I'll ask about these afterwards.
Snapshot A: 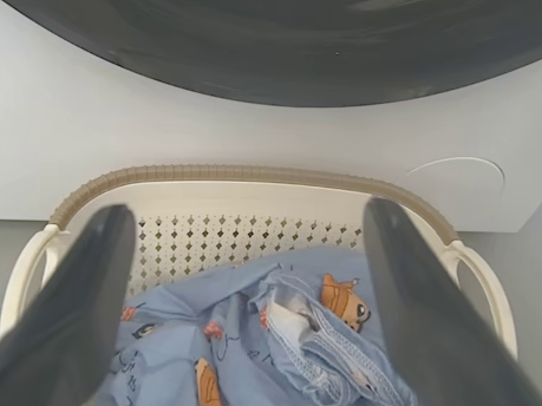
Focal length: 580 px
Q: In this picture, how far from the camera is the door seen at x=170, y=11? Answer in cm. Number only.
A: 30.9
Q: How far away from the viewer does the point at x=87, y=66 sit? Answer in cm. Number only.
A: 37.3
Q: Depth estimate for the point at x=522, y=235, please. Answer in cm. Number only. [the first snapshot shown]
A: 61.5
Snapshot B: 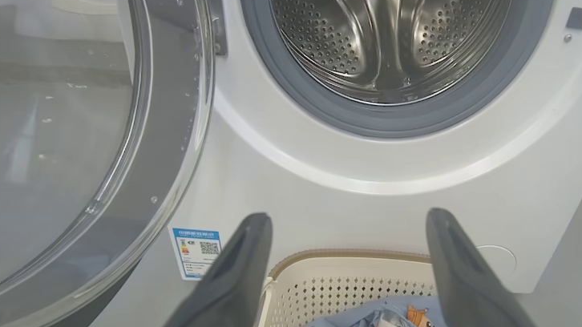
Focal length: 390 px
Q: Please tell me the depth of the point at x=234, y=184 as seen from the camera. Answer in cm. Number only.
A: 53.5
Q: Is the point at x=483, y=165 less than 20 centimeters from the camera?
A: No
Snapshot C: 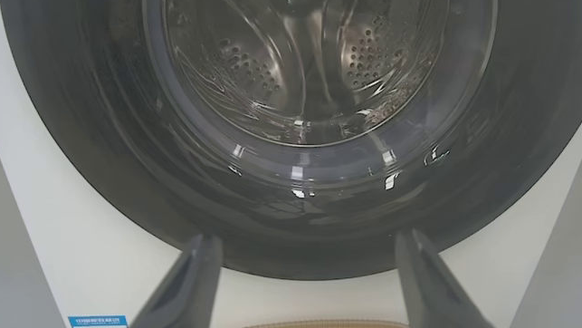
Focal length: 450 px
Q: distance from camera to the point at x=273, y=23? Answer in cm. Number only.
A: 41.9
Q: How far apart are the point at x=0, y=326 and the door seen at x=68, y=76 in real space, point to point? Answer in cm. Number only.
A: 51.6
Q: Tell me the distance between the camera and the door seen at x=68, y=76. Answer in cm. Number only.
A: 36.3
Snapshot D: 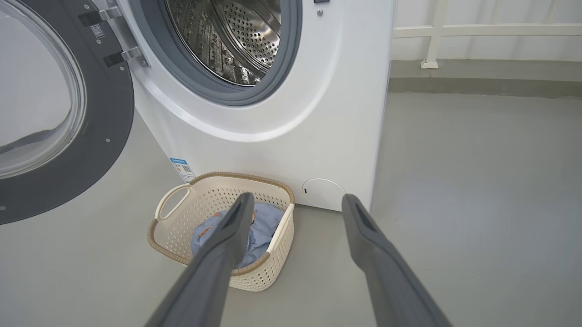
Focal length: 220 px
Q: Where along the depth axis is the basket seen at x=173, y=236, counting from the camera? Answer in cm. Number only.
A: 49.2
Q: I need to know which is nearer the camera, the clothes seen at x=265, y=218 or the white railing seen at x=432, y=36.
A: clothes
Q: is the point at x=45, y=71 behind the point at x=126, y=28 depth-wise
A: No
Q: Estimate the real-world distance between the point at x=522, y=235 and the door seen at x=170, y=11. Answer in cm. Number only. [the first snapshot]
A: 45.9
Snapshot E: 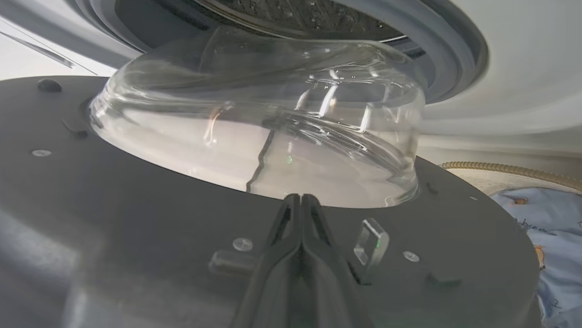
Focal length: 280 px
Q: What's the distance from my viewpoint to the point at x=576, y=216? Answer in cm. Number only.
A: 34.0
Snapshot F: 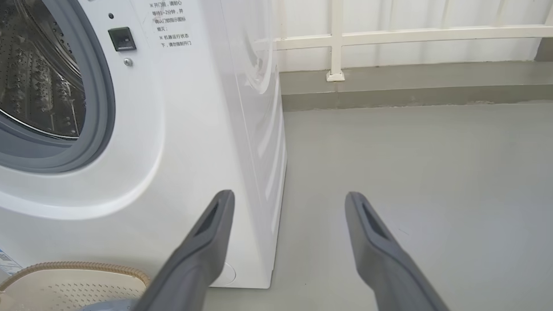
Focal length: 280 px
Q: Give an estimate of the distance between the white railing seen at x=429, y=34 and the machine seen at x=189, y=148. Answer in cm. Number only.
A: 104.4
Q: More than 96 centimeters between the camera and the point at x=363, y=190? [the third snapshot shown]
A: No
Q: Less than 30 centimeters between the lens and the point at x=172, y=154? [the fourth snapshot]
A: No
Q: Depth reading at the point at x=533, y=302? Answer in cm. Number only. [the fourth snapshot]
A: 35.6
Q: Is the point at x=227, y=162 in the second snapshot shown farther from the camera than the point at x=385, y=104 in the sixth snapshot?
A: No
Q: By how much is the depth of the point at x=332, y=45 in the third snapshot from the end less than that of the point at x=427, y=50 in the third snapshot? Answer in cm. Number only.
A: 10.0
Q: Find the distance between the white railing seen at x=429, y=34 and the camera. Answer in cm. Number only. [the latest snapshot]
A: 101.0
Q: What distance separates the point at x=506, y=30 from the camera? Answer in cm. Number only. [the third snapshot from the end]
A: 83.6
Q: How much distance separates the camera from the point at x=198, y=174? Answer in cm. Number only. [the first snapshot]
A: 42.9
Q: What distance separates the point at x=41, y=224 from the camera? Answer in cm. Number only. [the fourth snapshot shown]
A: 73.2
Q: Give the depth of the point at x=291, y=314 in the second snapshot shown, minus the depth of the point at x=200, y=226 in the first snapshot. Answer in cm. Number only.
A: 9.8
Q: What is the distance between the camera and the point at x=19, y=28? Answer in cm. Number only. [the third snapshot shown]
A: 34.0
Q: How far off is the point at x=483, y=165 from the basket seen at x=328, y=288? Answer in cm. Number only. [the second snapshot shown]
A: 27.6
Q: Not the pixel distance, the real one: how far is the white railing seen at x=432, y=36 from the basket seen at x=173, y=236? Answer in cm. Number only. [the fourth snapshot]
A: 118.9
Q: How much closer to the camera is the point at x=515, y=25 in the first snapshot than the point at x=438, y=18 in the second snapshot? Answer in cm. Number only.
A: 11.0
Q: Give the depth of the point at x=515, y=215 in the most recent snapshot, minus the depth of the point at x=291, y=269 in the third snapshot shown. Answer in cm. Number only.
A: 13.1
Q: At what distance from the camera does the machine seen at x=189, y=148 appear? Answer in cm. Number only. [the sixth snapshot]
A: 32.2
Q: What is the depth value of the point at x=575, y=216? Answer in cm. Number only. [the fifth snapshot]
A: 34.0
